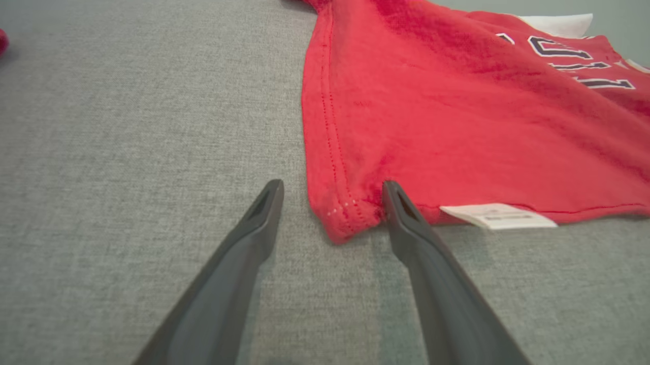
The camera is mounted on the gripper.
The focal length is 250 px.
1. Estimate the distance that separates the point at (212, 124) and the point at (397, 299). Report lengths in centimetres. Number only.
12
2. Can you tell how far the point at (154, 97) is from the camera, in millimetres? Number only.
135
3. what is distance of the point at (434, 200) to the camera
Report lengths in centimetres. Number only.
12
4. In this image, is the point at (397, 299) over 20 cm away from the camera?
No
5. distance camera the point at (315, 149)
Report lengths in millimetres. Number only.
125
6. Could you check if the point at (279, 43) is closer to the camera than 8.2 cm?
No
